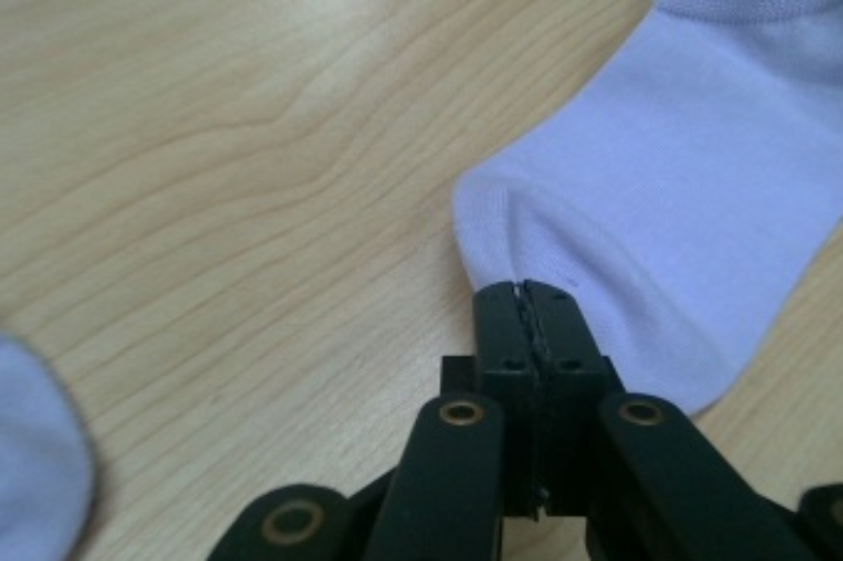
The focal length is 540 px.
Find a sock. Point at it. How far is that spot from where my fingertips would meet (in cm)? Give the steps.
Where the fingertips would meet: at (508, 332), depth ~ 11.4 cm
Sock: at (663, 203), depth ~ 13.5 cm
Forward = object depth - fingertip depth = 13.5 - 11.4 = 2.1 cm
Right of the fingertips ~ 4.1 cm
Down from the fingertips ~ -3.1 cm
Straight-line distance = sqrt(forward**2 + right**2 + down**2) = sqrt(2.1**2 + 4.1**2 + (-3.1)**2) = 5.6 cm
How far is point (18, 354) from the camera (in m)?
0.118
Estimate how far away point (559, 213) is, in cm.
12.4
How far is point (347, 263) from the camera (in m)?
0.136
